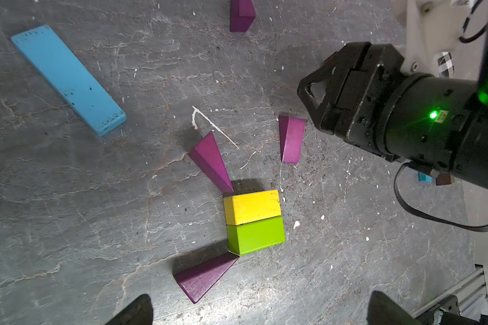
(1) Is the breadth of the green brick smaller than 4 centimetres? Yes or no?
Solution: yes
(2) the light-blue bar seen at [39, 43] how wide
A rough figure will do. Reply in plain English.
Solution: Something like 3 centimetres.
